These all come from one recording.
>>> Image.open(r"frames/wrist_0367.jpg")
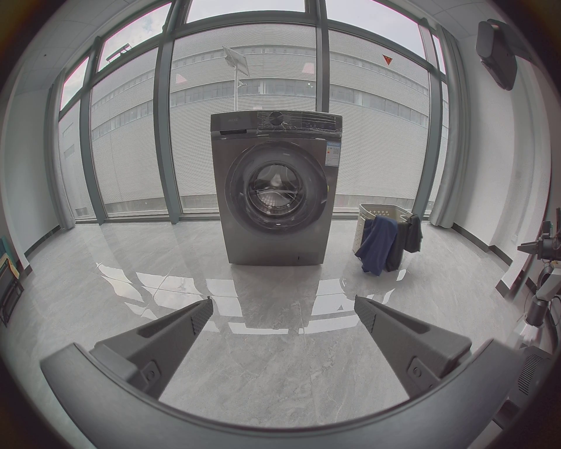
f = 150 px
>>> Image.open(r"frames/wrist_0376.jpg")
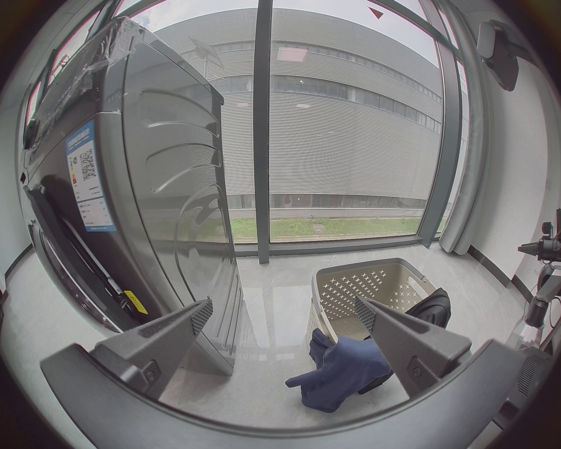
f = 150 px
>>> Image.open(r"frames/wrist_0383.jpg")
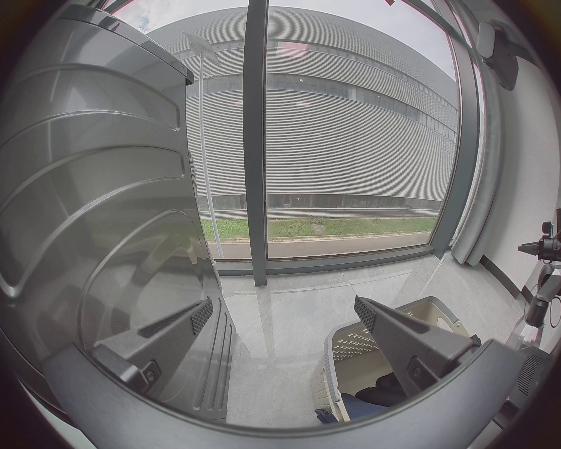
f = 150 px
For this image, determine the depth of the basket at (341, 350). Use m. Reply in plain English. Seen from the camera, the basket at (341, 350) lies at a depth of 0.34 m.
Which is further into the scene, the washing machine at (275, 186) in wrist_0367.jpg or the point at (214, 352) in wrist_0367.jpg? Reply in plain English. Checking the washing machine at (275, 186) in wrist_0367.jpg against the point at (214, 352) in wrist_0367.jpg, the farther from the camera turns out to be the washing machine at (275, 186) in wrist_0367.jpg.
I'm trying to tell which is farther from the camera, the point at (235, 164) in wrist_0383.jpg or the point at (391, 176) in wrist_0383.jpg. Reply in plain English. Out of the point at (235, 164) in wrist_0383.jpg and the point at (391, 176) in wrist_0383.jpg, the one further from the camera is the point at (391, 176) in wrist_0383.jpg.
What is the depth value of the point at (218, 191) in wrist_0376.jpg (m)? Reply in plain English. The camera's distance to the point at (218, 191) in wrist_0376.jpg comes out to 0.39 m.
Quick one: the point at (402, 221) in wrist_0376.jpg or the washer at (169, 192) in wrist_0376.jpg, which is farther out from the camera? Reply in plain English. Between the washer at (169, 192) in wrist_0376.jpg and the point at (402, 221) in wrist_0376.jpg, the more distant from the lens is the point at (402, 221) in wrist_0376.jpg.
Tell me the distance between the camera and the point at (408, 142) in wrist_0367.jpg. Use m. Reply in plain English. The range from the camera to the point at (408, 142) in wrist_0367.jpg is 1.27 m.
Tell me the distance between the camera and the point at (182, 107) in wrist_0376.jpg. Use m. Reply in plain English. The point at (182, 107) in wrist_0376.jpg has a depth from the camera of 0.18 m.
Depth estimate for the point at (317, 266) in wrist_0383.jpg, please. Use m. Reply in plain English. Looking through the camera, the point at (317, 266) in wrist_0383.jpg is about 0.87 m away.
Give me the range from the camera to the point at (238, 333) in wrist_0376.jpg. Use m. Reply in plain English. The point at (238, 333) in wrist_0376.jpg lies at roughly 0.53 m from the camera.
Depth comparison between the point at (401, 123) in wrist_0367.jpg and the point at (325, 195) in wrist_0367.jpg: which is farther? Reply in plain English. Seen from the camera, of the point at (401, 123) in wrist_0367.jpg and the point at (325, 195) in wrist_0367.jpg the further one is the point at (401, 123) in wrist_0367.jpg.
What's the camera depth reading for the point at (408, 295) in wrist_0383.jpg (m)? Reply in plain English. The distance from the camera to the point at (408, 295) in wrist_0383.jpg is 0.66 m.
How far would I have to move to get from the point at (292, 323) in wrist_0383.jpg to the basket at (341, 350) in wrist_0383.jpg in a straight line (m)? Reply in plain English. The Euclidean distance from the point at (292, 323) in wrist_0383.jpg to the basket at (341, 350) in wrist_0383.jpg measures 0.29 m.
